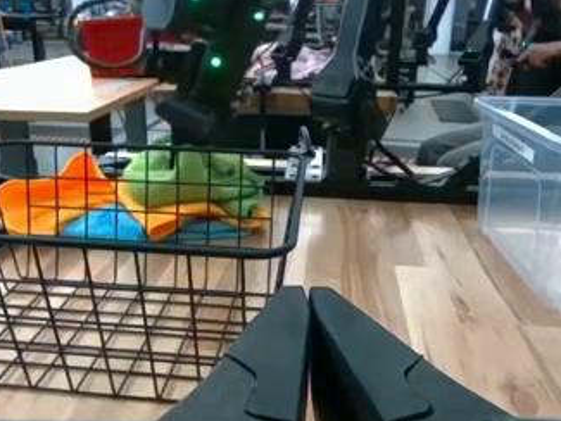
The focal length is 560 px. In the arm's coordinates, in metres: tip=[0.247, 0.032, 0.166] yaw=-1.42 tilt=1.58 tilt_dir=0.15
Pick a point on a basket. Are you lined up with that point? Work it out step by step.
Basket: at (71, 314)
Spot straight below the gripper: below the picture
Offset right in the picture ≈ -0.171 m
Offset up in the picture ≈ 0.318 m
Picture right, in the arm's axes = (cos(yaw), sin(yaw)) = (cos(-1.42), sin(-1.42)) = (0.150, -0.989)
Picture up, in the arm's axes = (-sin(yaw), cos(yaw)) = (0.989, 0.150)
Move = offset right × picture right + offset up × picture up = -0.171 × (0.150, -0.989) + 0.318 × (0.989, 0.150) = (0.289, 0.217) m
New position = tip + move = (0.247, 0.032) + (0.289, 0.217) = (0.536, 0.249) m
Distance to move = √(0.289² + 0.217²) = 0.361 m
Lined up (within 0.02 m)? 0.361 ≥ 0.02, so no
